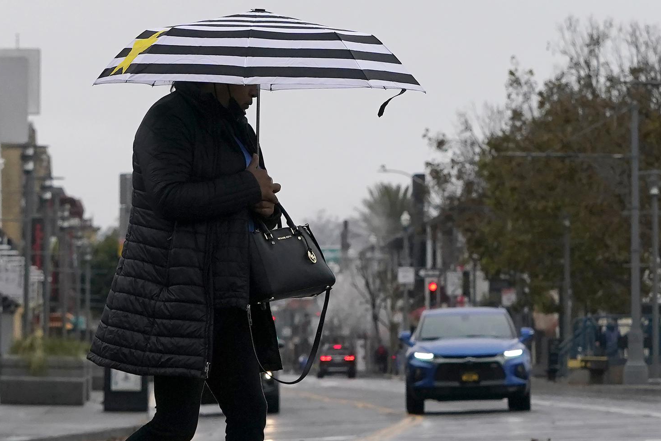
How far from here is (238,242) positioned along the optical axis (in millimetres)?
7311

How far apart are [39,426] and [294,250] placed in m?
17.0

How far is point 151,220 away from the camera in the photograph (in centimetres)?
729

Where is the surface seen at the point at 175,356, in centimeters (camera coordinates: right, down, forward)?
(-55, 49, 711)

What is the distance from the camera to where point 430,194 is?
253ft

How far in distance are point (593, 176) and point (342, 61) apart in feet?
174

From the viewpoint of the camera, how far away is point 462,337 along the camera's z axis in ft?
99.6

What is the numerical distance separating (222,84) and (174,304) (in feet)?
2.99

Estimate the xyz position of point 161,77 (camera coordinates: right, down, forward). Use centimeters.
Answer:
(-62, -52, 732)

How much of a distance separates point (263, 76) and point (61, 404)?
1021 inches

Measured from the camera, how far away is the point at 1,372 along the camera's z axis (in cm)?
3342

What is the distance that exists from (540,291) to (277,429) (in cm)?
4650

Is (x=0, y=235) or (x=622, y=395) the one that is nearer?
(x=622, y=395)

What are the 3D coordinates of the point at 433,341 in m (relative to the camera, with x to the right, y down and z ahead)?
(1.57, 1.84, 30.10)

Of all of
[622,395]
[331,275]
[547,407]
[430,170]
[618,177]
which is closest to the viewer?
[331,275]

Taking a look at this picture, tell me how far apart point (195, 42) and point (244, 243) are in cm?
84

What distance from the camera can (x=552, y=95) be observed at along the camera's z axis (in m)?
63.3

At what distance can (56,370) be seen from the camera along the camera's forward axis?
32.8 m

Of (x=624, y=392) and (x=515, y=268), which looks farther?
(x=515, y=268)

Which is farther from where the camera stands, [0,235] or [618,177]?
[0,235]

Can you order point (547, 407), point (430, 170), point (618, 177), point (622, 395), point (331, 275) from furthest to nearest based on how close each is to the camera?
point (430, 170), point (618, 177), point (622, 395), point (547, 407), point (331, 275)

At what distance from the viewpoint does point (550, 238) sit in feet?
212

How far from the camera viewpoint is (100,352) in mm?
7162
